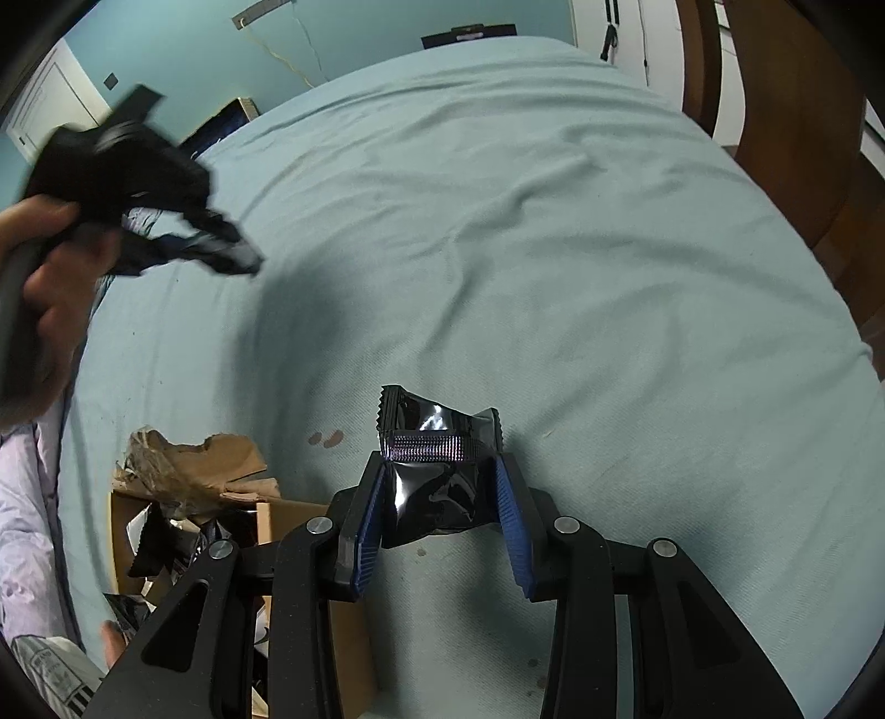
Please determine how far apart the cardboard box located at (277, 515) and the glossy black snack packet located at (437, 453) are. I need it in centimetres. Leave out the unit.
7.0
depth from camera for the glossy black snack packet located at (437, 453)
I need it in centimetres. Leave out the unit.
10.5
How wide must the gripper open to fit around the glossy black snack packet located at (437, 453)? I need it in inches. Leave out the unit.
1.4
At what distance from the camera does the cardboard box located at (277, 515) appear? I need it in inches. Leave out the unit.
4.5
